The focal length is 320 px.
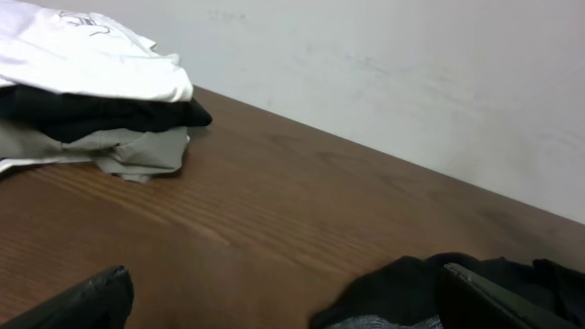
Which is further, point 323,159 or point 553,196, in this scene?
point 553,196

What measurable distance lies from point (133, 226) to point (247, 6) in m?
0.403

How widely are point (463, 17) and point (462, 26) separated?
0.042 feet

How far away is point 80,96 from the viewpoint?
0.282 meters

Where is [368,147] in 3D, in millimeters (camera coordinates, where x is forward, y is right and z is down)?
(629, 148, -32)

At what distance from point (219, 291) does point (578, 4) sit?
628 millimetres

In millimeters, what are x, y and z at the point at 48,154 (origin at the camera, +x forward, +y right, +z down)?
(303, -235, -10)

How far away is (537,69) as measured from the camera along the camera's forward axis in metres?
0.529

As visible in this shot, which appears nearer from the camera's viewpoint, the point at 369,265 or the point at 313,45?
the point at 369,265

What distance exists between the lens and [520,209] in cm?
62.6

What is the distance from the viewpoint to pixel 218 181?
39.1 cm

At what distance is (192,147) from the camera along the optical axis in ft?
1.414

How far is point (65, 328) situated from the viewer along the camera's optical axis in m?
0.066

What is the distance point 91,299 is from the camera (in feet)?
0.244

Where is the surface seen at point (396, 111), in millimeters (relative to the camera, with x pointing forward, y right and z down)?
(590, 189, -95)

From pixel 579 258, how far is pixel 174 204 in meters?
0.645

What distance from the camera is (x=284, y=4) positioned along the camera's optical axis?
524 mm

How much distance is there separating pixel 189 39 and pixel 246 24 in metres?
0.109

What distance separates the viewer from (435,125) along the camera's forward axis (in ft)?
1.951

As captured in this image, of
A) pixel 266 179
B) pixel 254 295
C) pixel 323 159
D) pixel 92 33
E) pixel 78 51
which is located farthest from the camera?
pixel 323 159

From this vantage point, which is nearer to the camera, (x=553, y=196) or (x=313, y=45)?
(x=313, y=45)

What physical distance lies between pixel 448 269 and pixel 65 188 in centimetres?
33.8

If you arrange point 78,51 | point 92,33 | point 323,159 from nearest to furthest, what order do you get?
point 78,51 < point 92,33 < point 323,159
